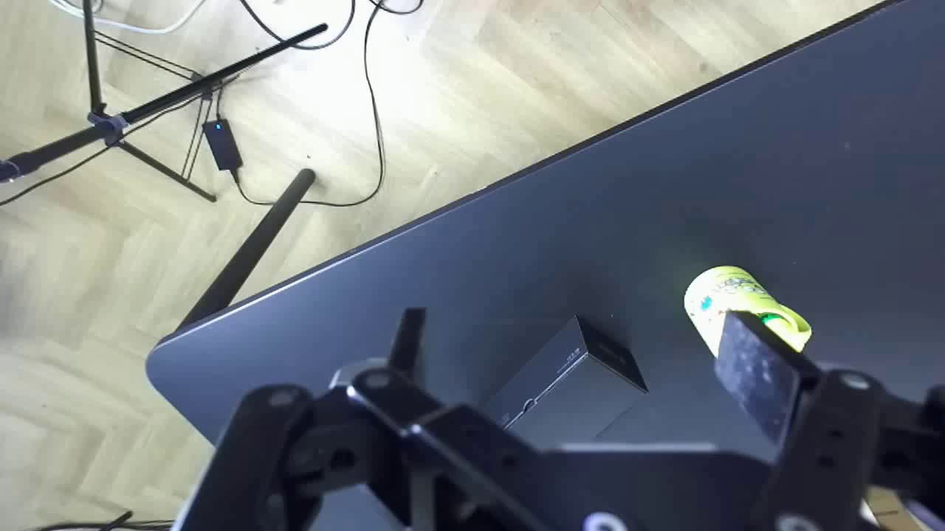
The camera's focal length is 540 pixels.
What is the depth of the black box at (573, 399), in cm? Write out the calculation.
Real span ≈ 12.0 cm
Edges: (532, 357), (602, 429)
Span in the image = √((602 − 532)² + (429 − 357)²) = 100 px
Distance from the camera = focal length × real span ÷ span in the image = 540 × 12.0 ÷ 100 = 64.8 cm
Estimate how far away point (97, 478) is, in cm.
184.5
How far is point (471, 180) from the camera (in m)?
1.353
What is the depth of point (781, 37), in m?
1.212
